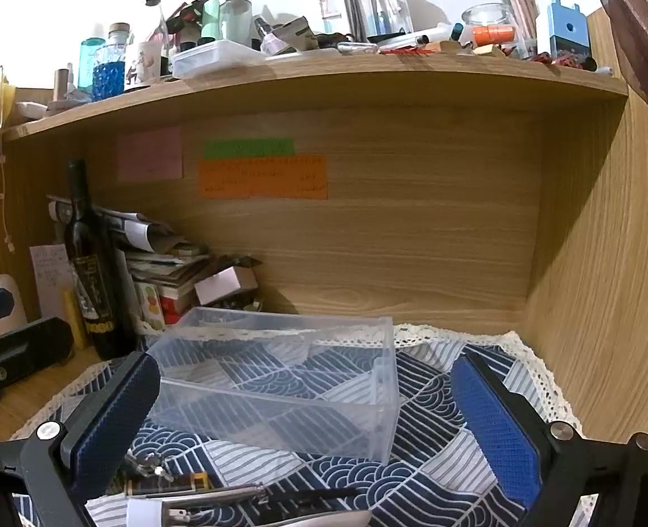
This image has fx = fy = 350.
Query: Is the camera more than 40 centimeters away from the spot at (x=255, y=491)? Answer yes or no.
Result: no
Query: What distance is the spot at (x=508, y=23) from the camera at?
Result: It's roughly 27.2 centimeters from the lens.
Query: Check if the spot at (x=443, y=70) is closer to camera than the spot at (x=584, y=139). Answer yes or no.
Result: yes
Query: If you stretched a string from the spot at (x=407, y=357) straight to the spot at (x=575, y=265), how long would it be?
Result: Roughly 25.1 centimeters.
Query: Estimate how far from the lens the spot at (x=575, y=265) is.
Result: I'd say 32.4 centimeters.
